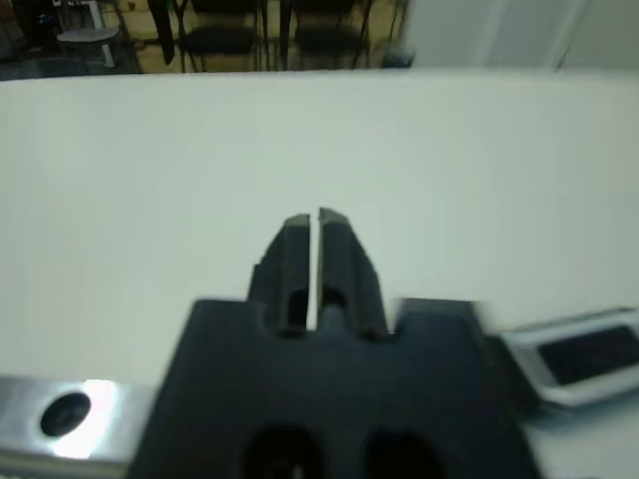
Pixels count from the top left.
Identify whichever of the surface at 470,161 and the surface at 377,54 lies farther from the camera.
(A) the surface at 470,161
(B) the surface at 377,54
(B)
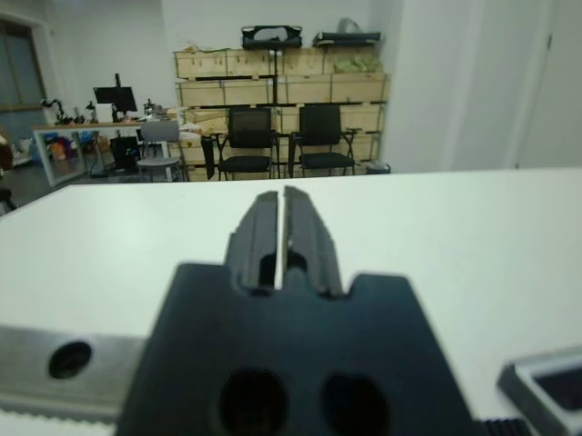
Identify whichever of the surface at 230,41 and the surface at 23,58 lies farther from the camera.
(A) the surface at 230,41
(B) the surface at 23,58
(B)
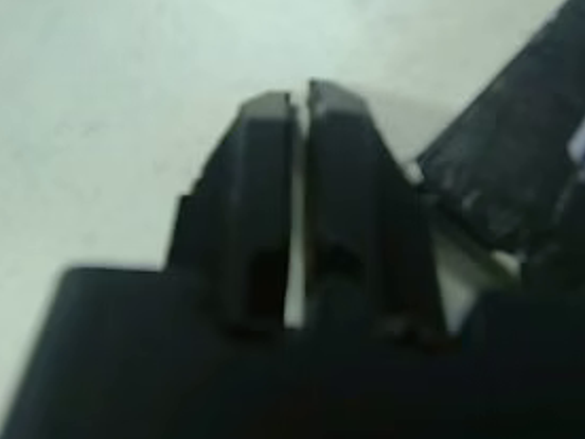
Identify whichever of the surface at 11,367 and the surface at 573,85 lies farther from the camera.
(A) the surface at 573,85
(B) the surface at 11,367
(B)
